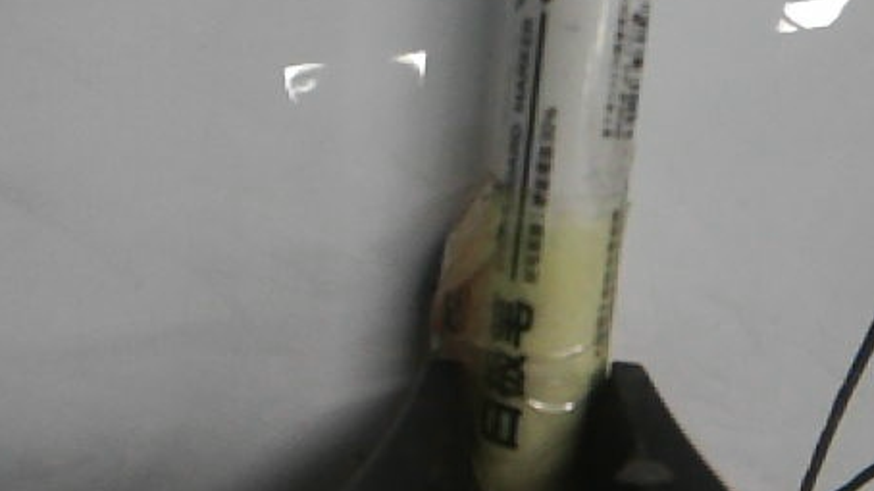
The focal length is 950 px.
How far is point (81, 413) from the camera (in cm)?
11.9
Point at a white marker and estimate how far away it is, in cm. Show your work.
Position in the image: (528, 274)
Endpoints: (474, 205), (621, 224)
Apparent span = √((621 − 474)² + (224 − 205)²) = 148 px
Real span ≈ 1.7 cm
Depth = focal length × real span / apparent span = 950 × 1.7 / 148 = 10.9 cm
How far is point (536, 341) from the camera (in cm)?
10.5
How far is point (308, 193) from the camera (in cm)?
12.2
